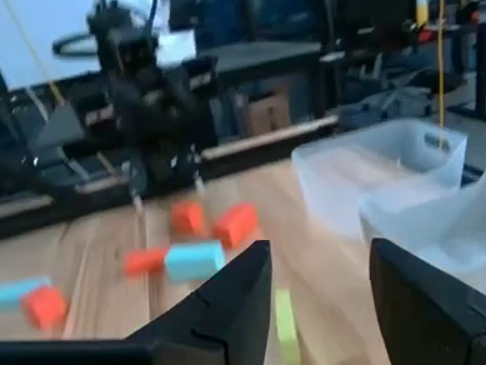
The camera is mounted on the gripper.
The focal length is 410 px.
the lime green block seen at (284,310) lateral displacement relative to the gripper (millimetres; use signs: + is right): -14
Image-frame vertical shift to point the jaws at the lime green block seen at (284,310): down
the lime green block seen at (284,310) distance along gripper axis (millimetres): 195
